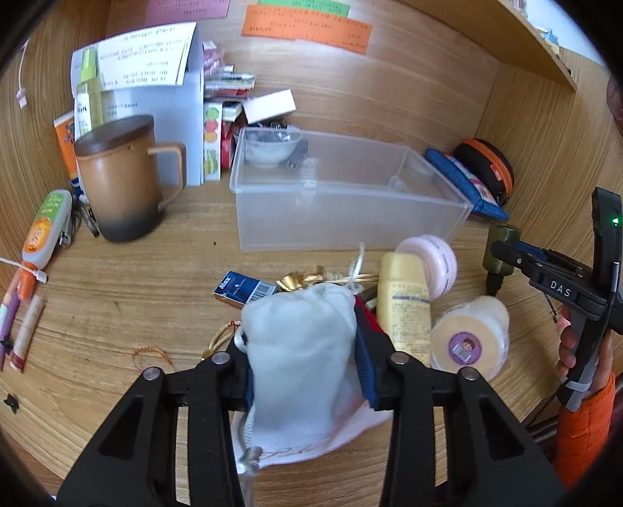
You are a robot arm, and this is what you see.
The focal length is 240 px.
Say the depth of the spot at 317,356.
Its depth is about 9.0 cm.
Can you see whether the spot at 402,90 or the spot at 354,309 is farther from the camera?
I think the spot at 402,90.
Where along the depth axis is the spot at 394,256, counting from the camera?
Its depth is about 17.6 cm.
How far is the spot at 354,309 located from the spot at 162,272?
Around 17.4 cm, point to point.
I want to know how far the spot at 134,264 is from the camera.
Estimated at 18.4 cm.
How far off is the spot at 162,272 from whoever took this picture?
The camera is 18.7 cm from the spot at 162,272.
